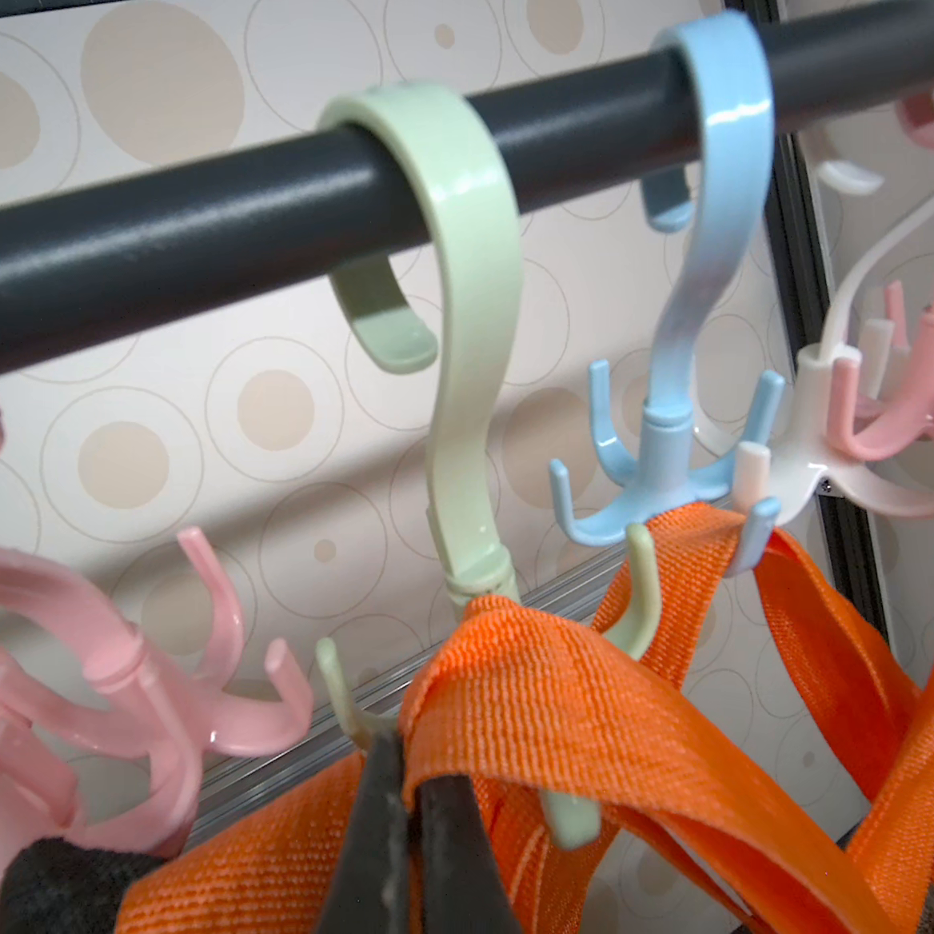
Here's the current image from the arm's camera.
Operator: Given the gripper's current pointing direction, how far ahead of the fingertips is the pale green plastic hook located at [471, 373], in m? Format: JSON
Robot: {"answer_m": 0.012}
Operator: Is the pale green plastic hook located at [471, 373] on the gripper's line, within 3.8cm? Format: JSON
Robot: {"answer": false}
